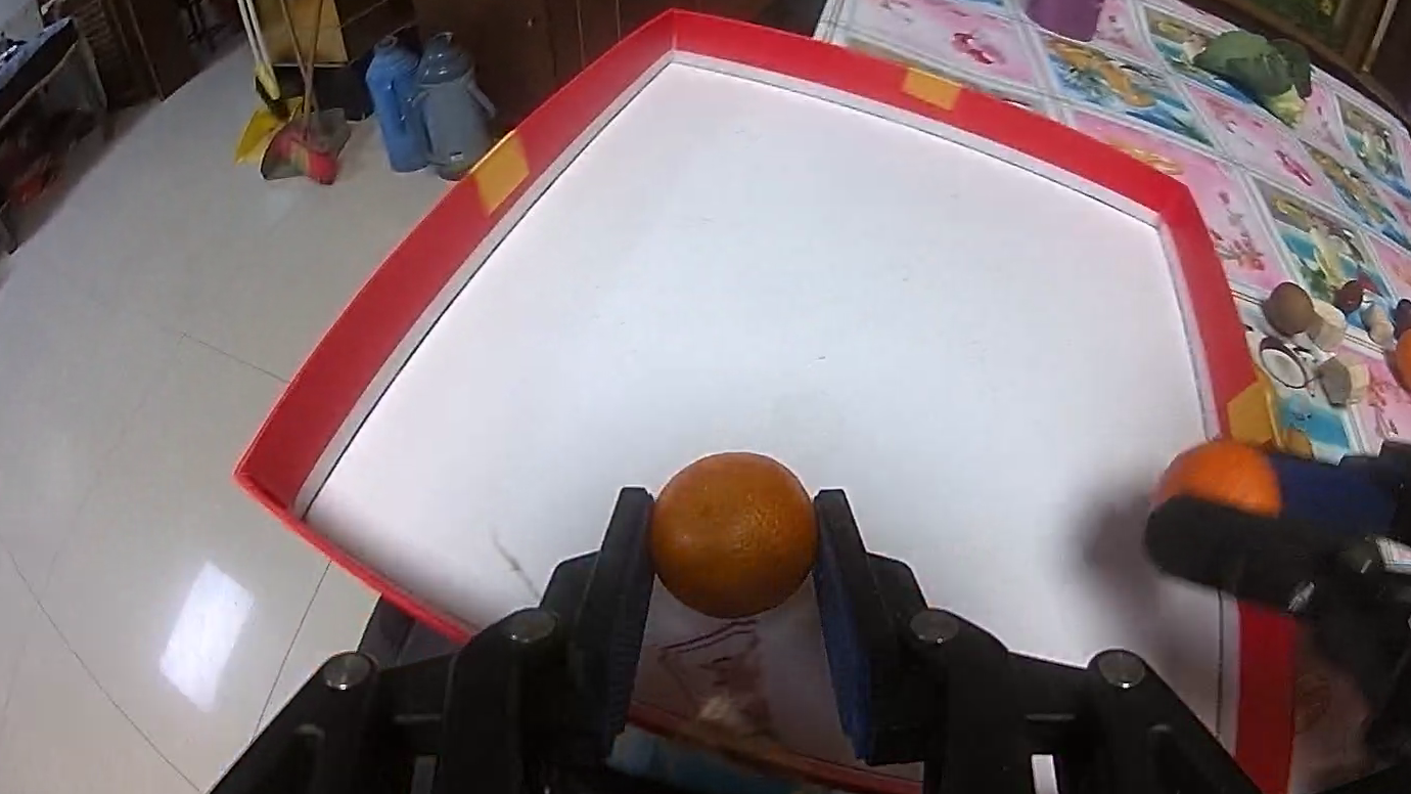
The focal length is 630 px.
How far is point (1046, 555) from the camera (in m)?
0.14
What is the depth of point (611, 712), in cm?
7.2
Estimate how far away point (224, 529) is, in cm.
83.6
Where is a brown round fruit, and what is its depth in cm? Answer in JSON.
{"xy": [730, 535], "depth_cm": 10.6}
